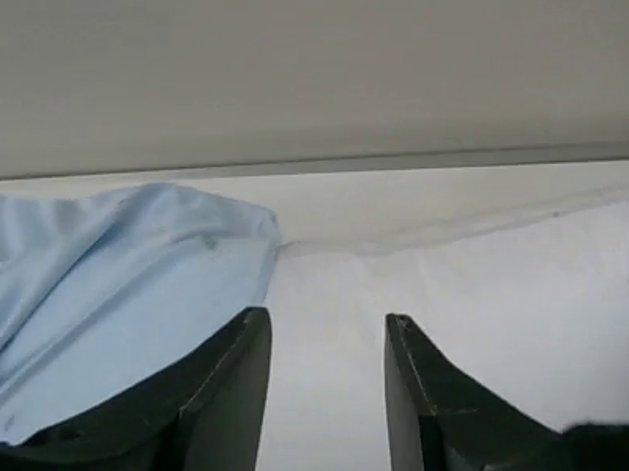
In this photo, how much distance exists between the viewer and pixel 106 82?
0.54 m

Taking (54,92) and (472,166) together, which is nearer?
(54,92)

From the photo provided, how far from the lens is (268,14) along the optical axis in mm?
495

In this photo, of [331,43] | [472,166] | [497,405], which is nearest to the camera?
[497,405]

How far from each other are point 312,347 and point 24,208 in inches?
12.61

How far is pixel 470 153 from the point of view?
743 millimetres

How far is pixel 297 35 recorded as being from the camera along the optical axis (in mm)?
521

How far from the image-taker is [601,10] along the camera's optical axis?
0.55 m

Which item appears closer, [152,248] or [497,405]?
[497,405]

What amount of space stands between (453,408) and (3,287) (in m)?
0.59

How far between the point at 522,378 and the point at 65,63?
51.7 cm

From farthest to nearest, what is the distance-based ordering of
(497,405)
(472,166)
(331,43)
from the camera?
(472,166)
(331,43)
(497,405)

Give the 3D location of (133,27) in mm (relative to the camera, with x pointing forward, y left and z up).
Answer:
(485, 140, 160)

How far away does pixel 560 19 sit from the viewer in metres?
0.55

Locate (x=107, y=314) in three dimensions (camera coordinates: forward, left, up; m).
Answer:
(0.589, 0.196, -0.076)

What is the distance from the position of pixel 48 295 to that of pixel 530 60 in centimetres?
52.2

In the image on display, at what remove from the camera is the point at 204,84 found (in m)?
0.56

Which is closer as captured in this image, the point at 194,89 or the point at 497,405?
the point at 497,405

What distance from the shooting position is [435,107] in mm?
652

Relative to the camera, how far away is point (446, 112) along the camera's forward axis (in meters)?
0.66

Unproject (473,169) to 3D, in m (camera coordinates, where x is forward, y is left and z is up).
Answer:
(0.737, -0.193, 0.079)

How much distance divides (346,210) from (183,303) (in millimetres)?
204

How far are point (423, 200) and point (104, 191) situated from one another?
34.7 cm
